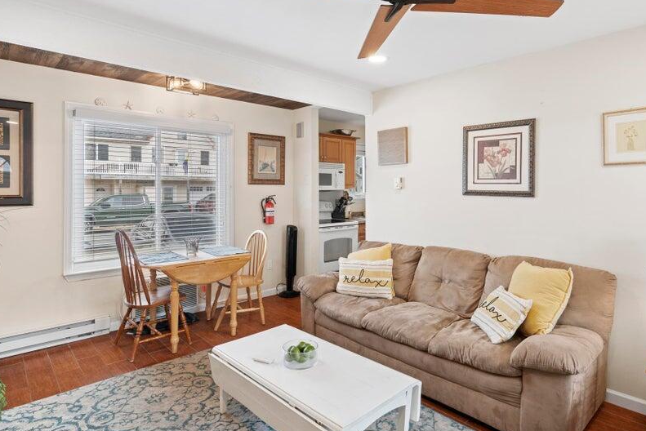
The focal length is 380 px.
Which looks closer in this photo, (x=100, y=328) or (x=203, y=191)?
(x=100, y=328)

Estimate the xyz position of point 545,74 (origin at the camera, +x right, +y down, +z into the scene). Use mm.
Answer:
(1607, -1015, 2635)

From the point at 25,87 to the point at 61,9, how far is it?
1399 millimetres

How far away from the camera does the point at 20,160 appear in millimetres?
3217

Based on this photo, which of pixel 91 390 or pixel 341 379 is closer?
pixel 341 379

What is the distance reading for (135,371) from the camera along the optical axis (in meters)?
2.93

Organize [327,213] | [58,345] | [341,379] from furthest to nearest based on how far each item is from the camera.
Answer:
[327,213] → [58,345] → [341,379]

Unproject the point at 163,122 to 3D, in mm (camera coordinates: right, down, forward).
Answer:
(-1606, -954, 3939)

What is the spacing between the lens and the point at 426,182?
11.3 feet

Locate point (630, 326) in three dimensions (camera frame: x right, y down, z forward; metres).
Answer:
(1.92, 0.69, 2.32)

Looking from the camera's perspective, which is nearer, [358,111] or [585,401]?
[585,401]

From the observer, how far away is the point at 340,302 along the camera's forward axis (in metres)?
3.02

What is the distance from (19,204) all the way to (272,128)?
256 centimetres

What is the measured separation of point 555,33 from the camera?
235 cm

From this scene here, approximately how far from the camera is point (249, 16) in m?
2.24

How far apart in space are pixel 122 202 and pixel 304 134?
2.15 m

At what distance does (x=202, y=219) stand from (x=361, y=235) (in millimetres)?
2323

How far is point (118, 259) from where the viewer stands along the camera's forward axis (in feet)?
12.5

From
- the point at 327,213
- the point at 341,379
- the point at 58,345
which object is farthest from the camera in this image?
the point at 327,213

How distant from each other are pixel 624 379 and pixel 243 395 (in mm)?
2335

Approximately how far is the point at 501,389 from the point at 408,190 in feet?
6.46

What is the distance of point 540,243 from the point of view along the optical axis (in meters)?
2.72

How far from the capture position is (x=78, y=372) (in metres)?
2.94
